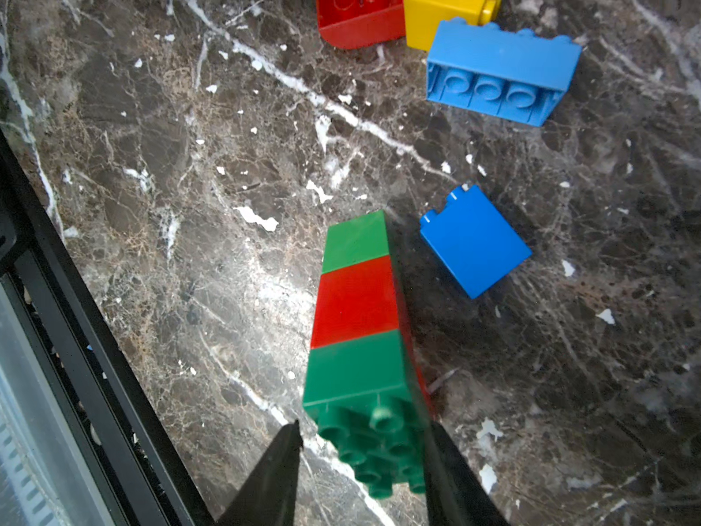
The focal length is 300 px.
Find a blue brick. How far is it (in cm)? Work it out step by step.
Position in the image: (497, 72)
Edges: (429, 51), (569, 85)
Apparent span = √((569 − 429)² + (85 − 51)²) = 144 px
True span ≈ 6.3 cm
Distance = focal length × true span / apparent span = 300 × 6.3 / 144 = 13.1 cm
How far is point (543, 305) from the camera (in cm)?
15.6
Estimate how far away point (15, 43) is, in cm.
25.1
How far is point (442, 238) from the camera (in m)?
0.137
